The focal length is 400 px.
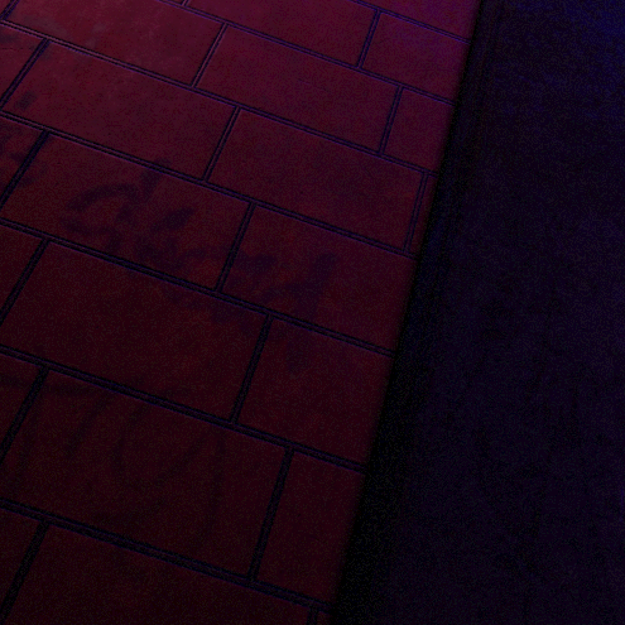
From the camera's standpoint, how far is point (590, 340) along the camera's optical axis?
5.20ft

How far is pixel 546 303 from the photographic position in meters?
1.61

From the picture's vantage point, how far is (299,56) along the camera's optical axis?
7.51 ft

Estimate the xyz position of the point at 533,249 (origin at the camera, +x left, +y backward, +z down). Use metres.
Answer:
(-0.88, -1.69, -0.24)

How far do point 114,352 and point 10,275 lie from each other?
1.78 feet

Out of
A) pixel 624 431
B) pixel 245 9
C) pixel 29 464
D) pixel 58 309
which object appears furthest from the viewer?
pixel 245 9

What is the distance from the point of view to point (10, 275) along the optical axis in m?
1.60

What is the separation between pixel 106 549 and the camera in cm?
132

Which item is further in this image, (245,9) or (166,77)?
(245,9)

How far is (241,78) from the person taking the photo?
2.17 metres

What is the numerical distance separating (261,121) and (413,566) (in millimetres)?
2022

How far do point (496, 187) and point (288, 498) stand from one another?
1.52 meters

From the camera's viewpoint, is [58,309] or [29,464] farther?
[58,309]

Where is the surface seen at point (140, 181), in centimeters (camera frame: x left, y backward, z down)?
(79, -186, -59)

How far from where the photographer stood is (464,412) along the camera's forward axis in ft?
4.58

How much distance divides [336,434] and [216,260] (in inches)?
35.7

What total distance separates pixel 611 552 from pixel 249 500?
4.01ft

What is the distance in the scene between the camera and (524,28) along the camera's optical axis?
7.07 feet

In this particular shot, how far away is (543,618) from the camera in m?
1.20

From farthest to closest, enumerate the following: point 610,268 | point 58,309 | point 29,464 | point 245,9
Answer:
point 245,9 → point 610,268 → point 58,309 → point 29,464

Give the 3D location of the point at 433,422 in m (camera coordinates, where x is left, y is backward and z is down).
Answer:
(-0.41, -1.36, 0.38)

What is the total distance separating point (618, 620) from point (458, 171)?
170cm

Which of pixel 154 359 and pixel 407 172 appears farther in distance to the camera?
pixel 407 172
